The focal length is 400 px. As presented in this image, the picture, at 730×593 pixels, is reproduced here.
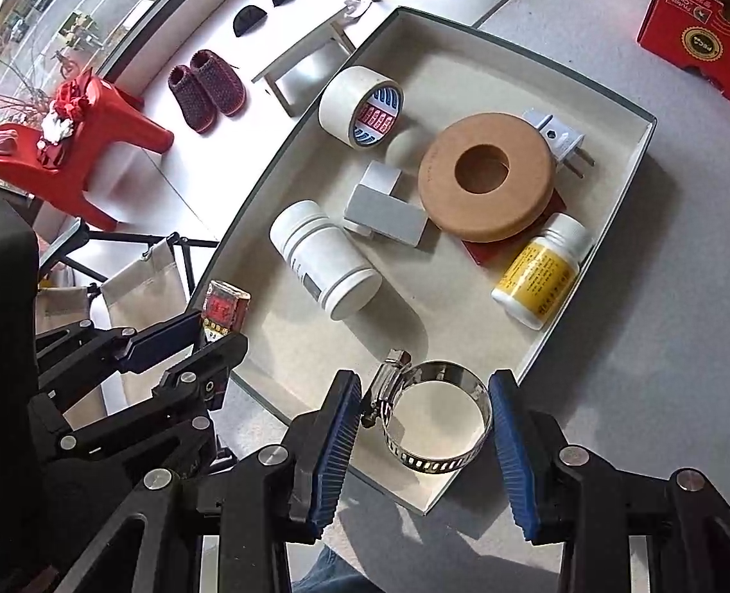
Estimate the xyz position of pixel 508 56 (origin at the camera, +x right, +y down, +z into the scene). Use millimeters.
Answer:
(91, -161, 217)

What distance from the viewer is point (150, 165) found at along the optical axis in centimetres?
105.0

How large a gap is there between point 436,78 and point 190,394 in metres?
0.253

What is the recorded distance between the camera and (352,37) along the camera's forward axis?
0.897m

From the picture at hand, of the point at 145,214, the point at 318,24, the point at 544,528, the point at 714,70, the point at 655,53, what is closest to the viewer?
the point at 544,528

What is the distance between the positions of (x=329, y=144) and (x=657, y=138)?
24.0cm

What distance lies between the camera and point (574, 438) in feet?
0.684

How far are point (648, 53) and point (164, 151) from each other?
1198 millimetres

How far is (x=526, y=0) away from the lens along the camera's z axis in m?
0.244

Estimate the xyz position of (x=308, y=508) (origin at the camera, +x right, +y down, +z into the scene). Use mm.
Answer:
(-12, 41, 69)

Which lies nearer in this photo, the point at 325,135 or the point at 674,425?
the point at 674,425

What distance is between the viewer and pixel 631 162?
7.66 inches

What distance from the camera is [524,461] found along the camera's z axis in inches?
2.89

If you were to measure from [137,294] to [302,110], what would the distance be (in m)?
0.579

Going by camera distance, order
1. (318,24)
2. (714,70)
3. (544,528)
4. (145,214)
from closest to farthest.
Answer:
(544,528) → (714,70) → (318,24) → (145,214)

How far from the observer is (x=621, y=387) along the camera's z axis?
20.3cm

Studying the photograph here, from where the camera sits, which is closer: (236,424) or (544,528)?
(544,528)

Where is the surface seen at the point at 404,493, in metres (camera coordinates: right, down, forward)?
(0.019, 0.113, 0.207)

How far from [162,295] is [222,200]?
36.0 centimetres

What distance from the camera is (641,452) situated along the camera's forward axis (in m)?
0.193

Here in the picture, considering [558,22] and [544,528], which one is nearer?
[544,528]

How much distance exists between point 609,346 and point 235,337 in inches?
8.36

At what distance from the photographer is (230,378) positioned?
9.93 inches
